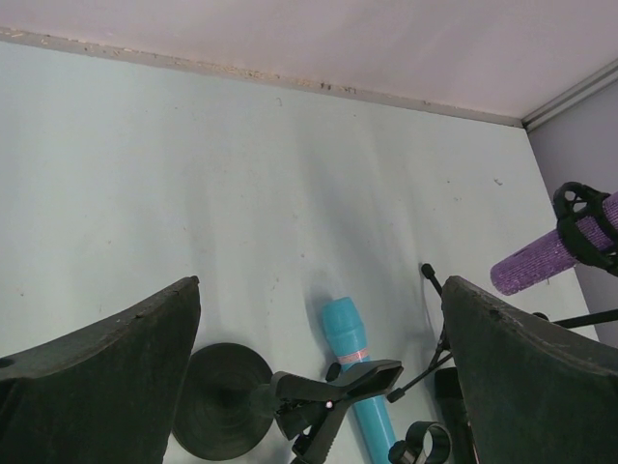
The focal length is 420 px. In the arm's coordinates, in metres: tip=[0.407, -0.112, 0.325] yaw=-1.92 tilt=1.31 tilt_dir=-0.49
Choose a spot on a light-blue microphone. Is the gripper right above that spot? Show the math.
Light-blue microphone: at (343, 323)
Going straight down, the gripper lands at: (175, 363)
Gap right in the image ≈ 0.170 m
Gap up in the image ≈ 0.048 m
Image right, in the arm's axes = (cos(yaw), sin(yaw)) = (cos(-1.92), sin(-1.92)) = (-0.342, -0.940)
Image up, in the arm's axes = (-sin(yaw), cos(yaw)) = (0.940, -0.342)
Move = gap right * image right + gap up * image up = 0.170 * (-0.342, -0.940) + 0.048 * (0.940, -0.342) = (-0.013, -0.176) m
New position = tip + move = (0.407, -0.112) + (-0.013, -0.176) = (0.394, -0.288) m
Distance to move = sqrt((-0.013)^2 + (-0.176)^2) = 0.176 m
Lined up (within 0.02 m)? 0.176 >= 0.02, so no
